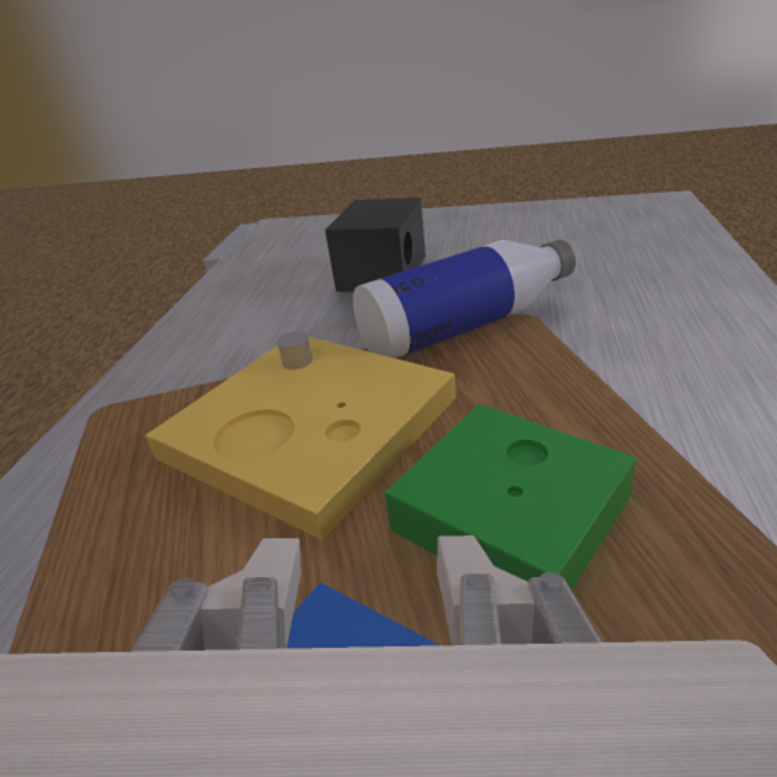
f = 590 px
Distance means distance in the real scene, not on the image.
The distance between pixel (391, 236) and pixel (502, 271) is 4.5in.
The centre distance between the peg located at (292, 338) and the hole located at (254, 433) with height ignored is 3.1in.
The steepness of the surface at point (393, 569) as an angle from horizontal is 0 degrees.
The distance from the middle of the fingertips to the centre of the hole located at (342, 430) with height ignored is 6.6in.
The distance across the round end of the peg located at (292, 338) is 0.8in.
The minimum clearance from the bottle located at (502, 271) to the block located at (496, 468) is 3.6in.
